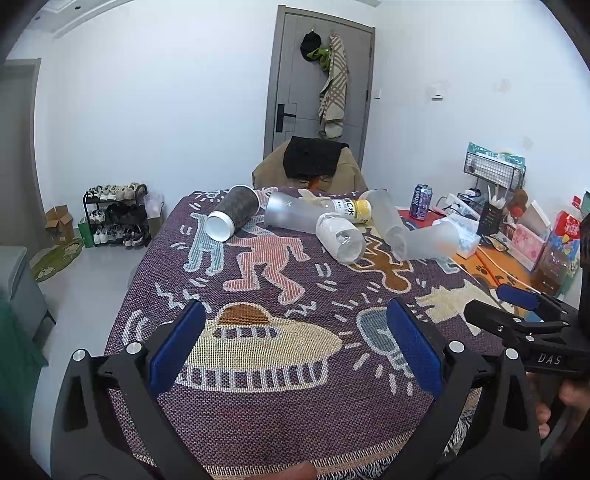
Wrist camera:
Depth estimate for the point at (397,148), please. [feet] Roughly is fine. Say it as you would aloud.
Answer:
five feet
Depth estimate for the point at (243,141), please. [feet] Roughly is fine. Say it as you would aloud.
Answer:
six feet
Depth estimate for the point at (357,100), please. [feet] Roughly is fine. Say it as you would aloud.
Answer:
six feet
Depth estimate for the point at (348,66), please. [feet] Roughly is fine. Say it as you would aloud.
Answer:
five feet
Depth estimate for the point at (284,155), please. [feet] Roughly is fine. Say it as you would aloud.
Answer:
four feet
